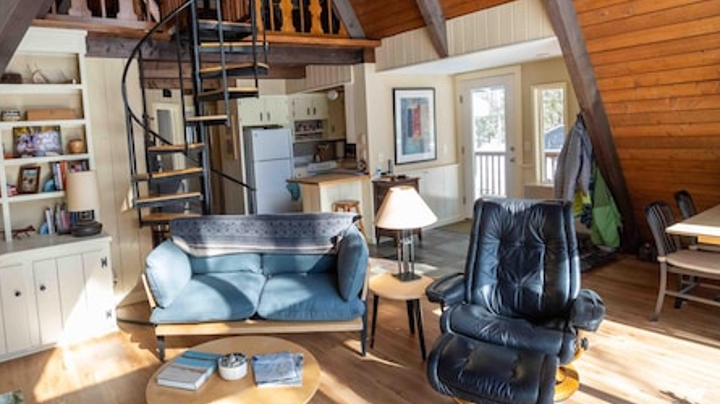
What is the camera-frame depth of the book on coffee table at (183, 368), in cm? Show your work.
Opposite edges: (158, 371), (215, 371)
Real span across the line of sight ~ 28.3 cm
Span in pixels = 215 - 158 = 57 px
Focal length ~ 490 px
Depth = focal length * real span / span in pixels = 490 * 28.3 / 57 = 243.3 cm
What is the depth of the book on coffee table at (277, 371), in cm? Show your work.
Opposite edges: (251, 369), (303, 369)
Real span across the line of sight ~ 25.4 cm
Span in pixels = 303 - 251 = 52 px
Depth = focal length * real span / span in pixels = 490 * 25.4 / 52 = 239.3 cm
